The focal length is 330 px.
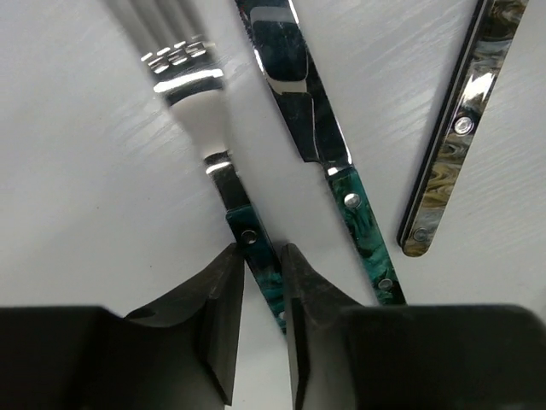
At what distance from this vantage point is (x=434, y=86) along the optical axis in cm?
11.8

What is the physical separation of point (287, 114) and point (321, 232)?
0.052 m

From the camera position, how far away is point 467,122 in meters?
0.119

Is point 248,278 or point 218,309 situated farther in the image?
point 248,278

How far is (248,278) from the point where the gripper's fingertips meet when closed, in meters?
0.018

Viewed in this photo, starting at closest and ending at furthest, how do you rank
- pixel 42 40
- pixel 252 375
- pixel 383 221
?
pixel 42 40 → pixel 383 221 → pixel 252 375

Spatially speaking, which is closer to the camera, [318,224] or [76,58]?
[76,58]

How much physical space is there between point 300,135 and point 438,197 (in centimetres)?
6.1

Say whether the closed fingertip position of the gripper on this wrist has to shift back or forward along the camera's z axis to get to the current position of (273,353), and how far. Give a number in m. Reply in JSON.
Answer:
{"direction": "forward", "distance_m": 0.027}

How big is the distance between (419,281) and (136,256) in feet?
0.428

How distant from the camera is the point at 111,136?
12.5 centimetres

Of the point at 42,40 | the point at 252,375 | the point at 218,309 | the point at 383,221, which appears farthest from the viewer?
the point at 252,375

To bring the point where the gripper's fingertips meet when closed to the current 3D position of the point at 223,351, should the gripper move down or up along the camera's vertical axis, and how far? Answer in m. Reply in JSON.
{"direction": "down", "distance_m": 0.021}

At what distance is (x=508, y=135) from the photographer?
0.411 ft

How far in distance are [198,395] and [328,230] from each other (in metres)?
0.088

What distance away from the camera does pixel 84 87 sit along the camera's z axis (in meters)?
0.118

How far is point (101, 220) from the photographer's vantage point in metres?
0.141

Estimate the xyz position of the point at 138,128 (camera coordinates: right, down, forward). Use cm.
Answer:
(-5.1, -3.0, 12.4)

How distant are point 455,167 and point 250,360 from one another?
13.7 centimetres

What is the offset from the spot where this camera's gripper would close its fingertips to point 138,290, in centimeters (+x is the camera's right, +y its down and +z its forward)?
(-5.9, 2.2, 0.8)

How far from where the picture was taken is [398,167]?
0.430ft

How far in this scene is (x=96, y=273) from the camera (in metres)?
0.153

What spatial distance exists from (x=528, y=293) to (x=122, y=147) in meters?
0.194

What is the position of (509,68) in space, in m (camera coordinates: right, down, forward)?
(0.082, -0.049, 0.115)

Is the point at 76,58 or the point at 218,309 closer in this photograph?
the point at 218,309

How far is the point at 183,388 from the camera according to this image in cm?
6.1

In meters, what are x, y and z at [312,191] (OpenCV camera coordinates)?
(0.015, -0.007, 0.135)
